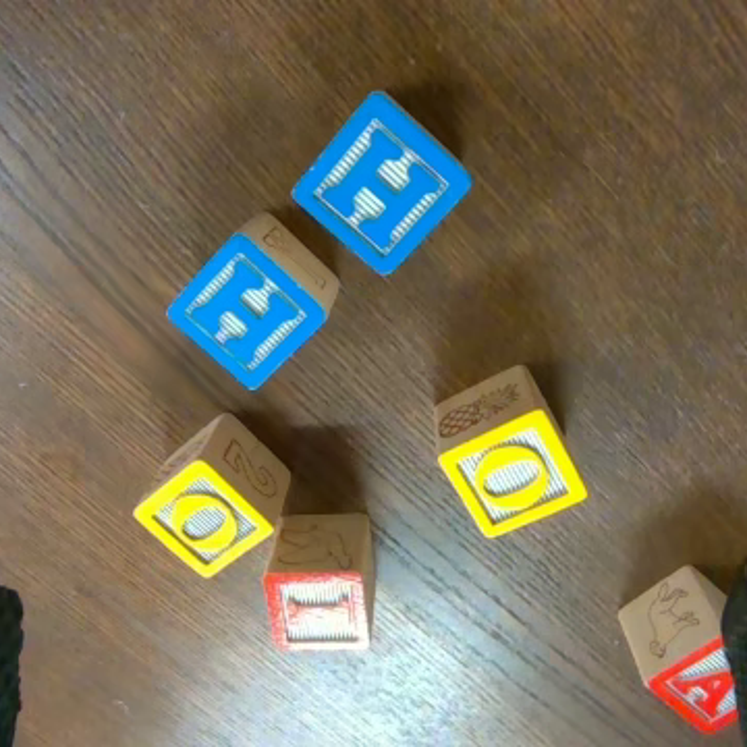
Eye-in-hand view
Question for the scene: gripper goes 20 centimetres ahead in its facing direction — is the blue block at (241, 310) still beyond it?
no

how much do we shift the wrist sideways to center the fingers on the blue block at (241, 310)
left 2.6 centimetres

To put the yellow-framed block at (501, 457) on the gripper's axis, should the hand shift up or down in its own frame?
down

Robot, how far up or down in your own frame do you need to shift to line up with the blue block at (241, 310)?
up 1.4 centimetres

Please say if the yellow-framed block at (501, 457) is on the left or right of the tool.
right

